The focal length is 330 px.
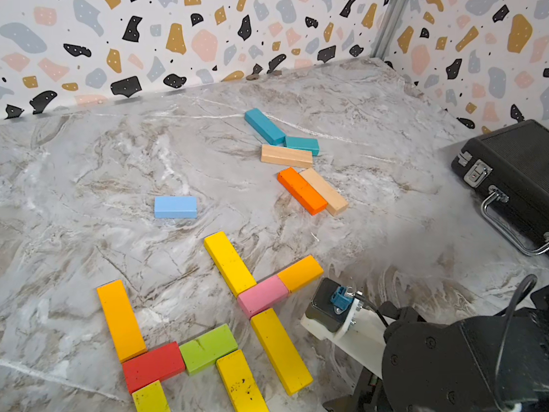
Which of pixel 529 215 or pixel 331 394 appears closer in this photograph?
pixel 331 394

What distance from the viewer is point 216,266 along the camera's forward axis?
1.414 feet

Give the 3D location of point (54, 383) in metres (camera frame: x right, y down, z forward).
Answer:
(-0.226, 0.170, 0.304)

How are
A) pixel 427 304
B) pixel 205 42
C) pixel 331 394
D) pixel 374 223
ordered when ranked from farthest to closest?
1. pixel 205 42
2. pixel 374 223
3. pixel 427 304
4. pixel 331 394

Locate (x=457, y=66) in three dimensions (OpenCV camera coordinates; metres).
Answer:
(0.406, -0.287, 0.829)

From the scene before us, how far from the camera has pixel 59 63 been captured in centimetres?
54.8

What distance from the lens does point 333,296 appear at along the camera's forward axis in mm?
280

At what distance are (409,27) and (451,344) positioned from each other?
898 mm

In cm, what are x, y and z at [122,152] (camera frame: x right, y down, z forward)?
(-25.0, -7.9, 52.8)

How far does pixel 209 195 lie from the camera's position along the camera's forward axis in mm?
506

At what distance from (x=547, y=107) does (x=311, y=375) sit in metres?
0.69

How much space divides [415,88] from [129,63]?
637 millimetres

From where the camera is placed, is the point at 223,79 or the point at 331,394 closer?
the point at 331,394

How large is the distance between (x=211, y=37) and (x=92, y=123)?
0.918ft

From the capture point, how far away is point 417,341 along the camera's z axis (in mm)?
198

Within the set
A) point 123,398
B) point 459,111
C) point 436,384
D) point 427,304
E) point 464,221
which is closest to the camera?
point 436,384

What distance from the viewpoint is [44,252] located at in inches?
15.47

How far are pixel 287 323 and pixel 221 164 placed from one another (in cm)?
27.3

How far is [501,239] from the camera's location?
56.8 cm

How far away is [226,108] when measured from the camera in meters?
0.66

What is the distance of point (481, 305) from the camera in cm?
47.7

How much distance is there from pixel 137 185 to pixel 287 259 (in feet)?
0.81

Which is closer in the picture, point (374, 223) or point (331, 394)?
point (331, 394)
